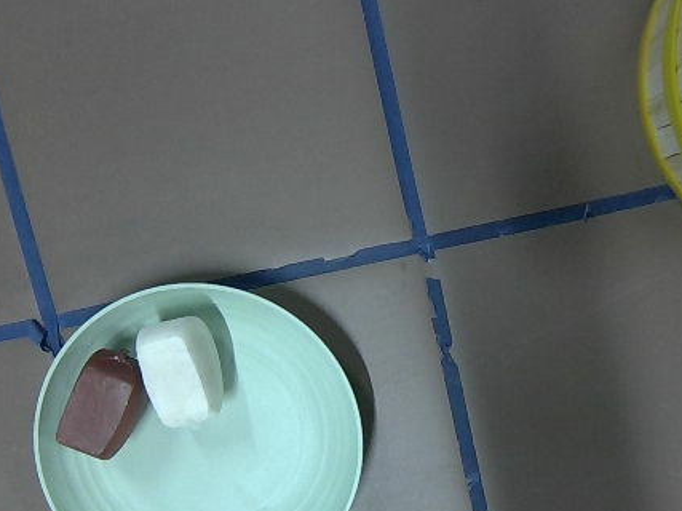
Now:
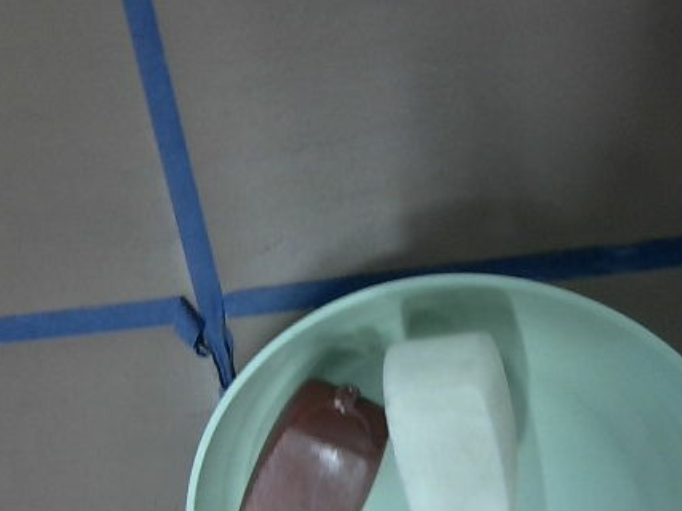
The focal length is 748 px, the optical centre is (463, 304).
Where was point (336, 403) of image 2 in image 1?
[115, 357]
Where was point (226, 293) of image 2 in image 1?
[59, 314]
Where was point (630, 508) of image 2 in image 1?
[298, 417]
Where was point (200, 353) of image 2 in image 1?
[44, 350]
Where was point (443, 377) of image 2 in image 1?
[166, 332]
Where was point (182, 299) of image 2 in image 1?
[34, 320]
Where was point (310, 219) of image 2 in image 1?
[106, 268]
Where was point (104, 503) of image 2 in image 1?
out of view
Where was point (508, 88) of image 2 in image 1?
[206, 191]
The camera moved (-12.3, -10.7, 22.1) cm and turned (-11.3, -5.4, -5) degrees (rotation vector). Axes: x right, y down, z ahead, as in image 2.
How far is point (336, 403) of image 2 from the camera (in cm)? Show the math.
Match in image 1: (115, 357)
Lens distortion: small
Without the rotation = (115, 357) rotated by (11.3, 5.4, 5) degrees = (198, 183)
Parallax in y = 183 - 403 = -220 px
Pixels from centre = 183 - 304 = -121 px
Depth = (focal length * move down - pixels from centre * move ahead) / parallax = (748 * (-10.7) - (-121) * 22.1) / (-220) = (-8003.6 - (-2674.1)) / (-220) = -5329.5 / (-220) = 24.2 cm
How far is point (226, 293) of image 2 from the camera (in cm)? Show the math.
Match in image 1: (59, 314)
Lens distortion: small
Without the rotation = (59, 314) rotated by (11.3, 5.4, 5) degrees = (146, 136)
Parallax in y = 136 - 293 = -157 px
Pixels from centre = 136 - 304 = -168 px
Depth = (focal length * move down - pixels from centre * move ahead) / parallax = (748 * (-10.7) - (-168) * 22.1) / (-157) = (-8003.6 - (-3712.8)) / (-157) = -4290.8 / (-157) = 27.3 cm
